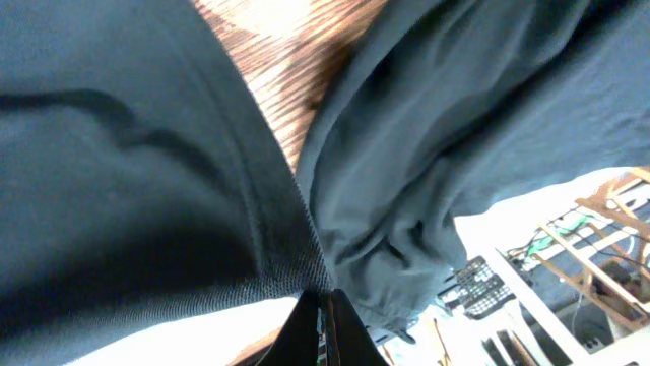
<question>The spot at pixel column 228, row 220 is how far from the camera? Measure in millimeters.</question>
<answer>171 millimeters or so.</answer>
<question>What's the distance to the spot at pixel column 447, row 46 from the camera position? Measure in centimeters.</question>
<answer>Looks like 15.4 centimeters.</answer>
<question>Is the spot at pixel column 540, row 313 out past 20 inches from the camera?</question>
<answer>Yes.</answer>
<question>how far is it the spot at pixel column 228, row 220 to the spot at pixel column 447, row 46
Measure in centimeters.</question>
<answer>They're about 13.7 centimeters apart.</answer>
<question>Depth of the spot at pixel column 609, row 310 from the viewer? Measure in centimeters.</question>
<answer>Roughly 202.4 centimeters from the viewpoint.</answer>
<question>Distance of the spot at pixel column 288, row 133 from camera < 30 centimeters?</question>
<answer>Yes.</answer>
